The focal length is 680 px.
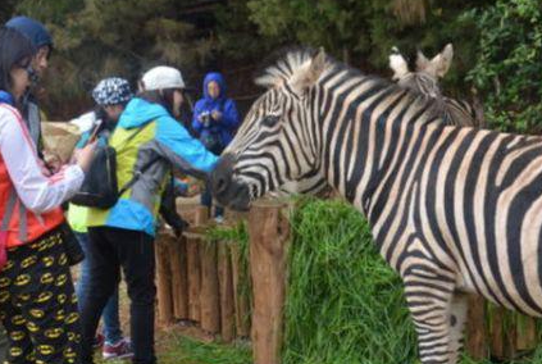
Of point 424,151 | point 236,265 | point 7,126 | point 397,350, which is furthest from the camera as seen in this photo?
point 236,265

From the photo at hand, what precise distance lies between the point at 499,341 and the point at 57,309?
8.90 feet

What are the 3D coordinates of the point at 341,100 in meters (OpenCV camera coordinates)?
(0.37, -0.42, 3.52)

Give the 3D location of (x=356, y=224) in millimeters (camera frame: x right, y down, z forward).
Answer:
(523, 261, 4162)

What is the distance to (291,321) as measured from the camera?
14.0ft

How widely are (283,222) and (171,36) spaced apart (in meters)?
8.27

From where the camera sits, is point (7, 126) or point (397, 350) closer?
point (7, 126)

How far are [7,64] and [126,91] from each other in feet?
4.97

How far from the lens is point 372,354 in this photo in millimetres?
4007

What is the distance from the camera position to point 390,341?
3970 millimetres

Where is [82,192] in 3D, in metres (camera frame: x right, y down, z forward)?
(-1.10, 0.06, 3.92)

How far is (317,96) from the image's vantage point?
3.55m

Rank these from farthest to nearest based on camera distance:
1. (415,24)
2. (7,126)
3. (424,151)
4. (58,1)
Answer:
(58,1)
(415,24)
(424,151)
(7,126)

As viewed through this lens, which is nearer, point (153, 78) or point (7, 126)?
point (7, 126)

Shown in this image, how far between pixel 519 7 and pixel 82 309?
387 cm

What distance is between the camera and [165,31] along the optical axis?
1171 cm

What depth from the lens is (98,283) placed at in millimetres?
4230

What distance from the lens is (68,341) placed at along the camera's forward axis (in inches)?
120

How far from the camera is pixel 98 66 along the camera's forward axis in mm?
11712

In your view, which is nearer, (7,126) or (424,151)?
(7,126)

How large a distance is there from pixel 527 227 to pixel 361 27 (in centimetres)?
604

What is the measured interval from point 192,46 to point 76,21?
2.07 m

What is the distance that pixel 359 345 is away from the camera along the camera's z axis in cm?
408
